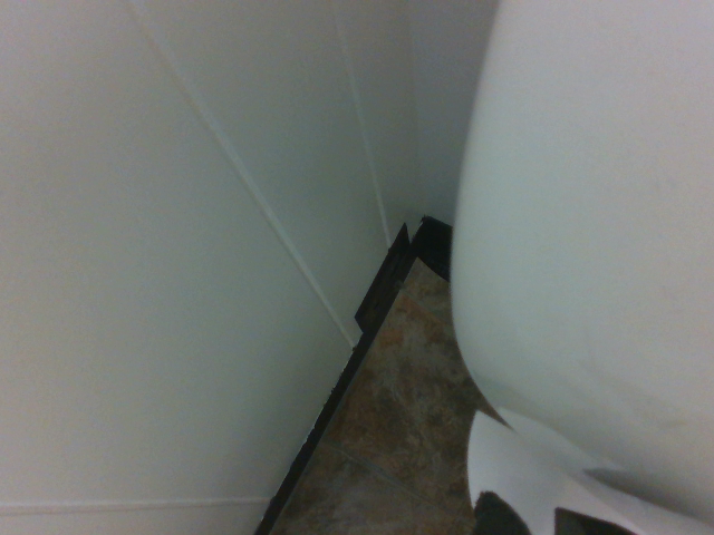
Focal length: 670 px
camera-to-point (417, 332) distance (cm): 78.9
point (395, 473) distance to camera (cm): 74.8
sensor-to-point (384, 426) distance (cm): 76.2
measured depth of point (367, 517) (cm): 73.7
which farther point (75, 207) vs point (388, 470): point (388, 470)
